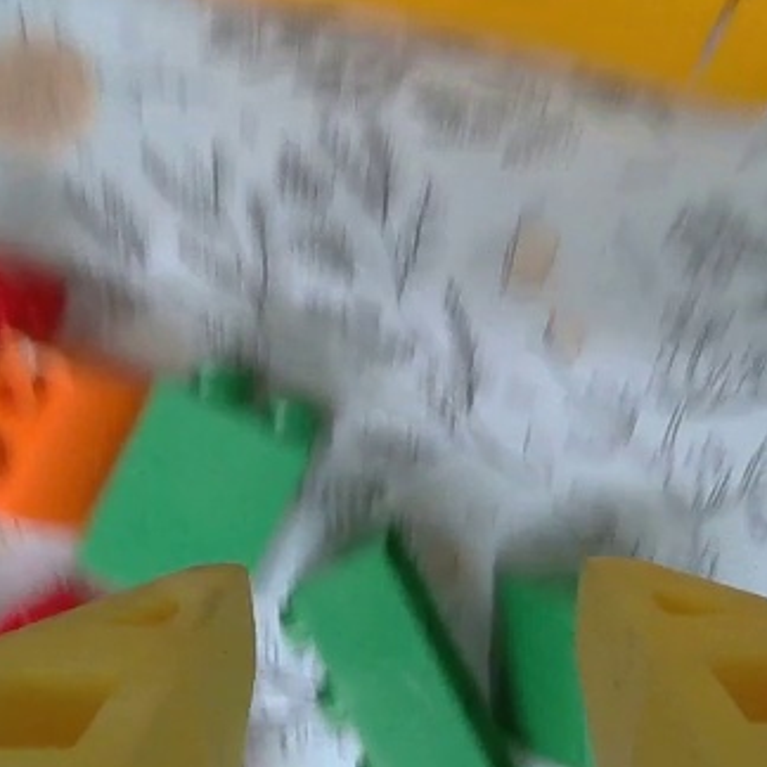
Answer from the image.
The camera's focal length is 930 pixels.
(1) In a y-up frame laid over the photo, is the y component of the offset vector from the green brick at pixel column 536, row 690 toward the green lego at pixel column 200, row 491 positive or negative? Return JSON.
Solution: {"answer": "positive"}
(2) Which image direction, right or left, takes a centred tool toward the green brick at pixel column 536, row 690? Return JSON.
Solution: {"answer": "right"}
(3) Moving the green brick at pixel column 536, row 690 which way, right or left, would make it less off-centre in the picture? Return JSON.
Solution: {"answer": "left"}
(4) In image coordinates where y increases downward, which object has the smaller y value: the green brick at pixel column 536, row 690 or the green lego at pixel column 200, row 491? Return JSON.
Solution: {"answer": "the green lego"}
